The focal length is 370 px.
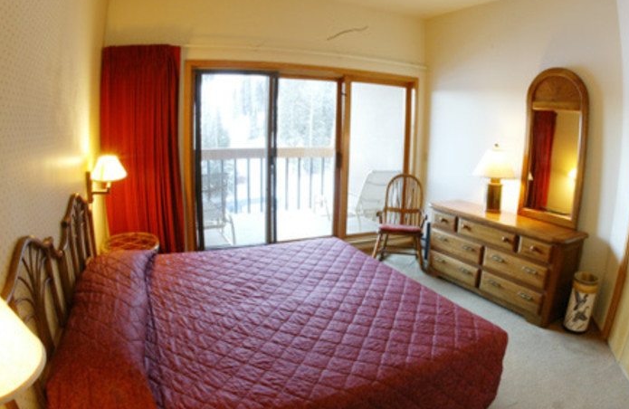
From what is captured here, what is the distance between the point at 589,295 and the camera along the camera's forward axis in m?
2.58

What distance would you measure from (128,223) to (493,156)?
3.19 meters

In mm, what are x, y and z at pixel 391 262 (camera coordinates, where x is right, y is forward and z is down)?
(821, 3974, 619)

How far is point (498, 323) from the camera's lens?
2.80 metres

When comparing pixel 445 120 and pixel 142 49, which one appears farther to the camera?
pixel 445 120

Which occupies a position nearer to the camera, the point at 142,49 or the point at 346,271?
the point at 346,271

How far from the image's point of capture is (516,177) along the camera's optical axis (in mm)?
3258

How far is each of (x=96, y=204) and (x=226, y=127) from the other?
130cm

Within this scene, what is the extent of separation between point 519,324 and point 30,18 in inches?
132

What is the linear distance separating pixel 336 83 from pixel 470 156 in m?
1.56

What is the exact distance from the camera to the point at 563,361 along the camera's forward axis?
2.35 meters

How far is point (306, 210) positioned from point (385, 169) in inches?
40.9

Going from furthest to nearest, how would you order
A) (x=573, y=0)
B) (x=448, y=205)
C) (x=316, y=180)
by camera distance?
(x=316, y=180), (x=448, y=205), (x=573, y=0)

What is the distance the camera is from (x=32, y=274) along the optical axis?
52.9 inches

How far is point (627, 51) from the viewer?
2419 mm

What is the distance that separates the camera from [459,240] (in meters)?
3.31

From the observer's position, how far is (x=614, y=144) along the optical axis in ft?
8.56

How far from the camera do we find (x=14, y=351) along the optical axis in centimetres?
74

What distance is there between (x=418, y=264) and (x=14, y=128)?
3484 mm

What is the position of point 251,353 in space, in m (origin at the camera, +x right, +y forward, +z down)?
(-0.26, 1.54, 0.61)

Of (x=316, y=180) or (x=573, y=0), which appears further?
(x=316, y=180)

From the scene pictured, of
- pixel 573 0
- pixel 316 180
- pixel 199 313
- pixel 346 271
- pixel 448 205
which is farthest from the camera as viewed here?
pixel 316 180

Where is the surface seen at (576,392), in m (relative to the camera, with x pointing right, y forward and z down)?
(1.45, 2.08, 1.04)
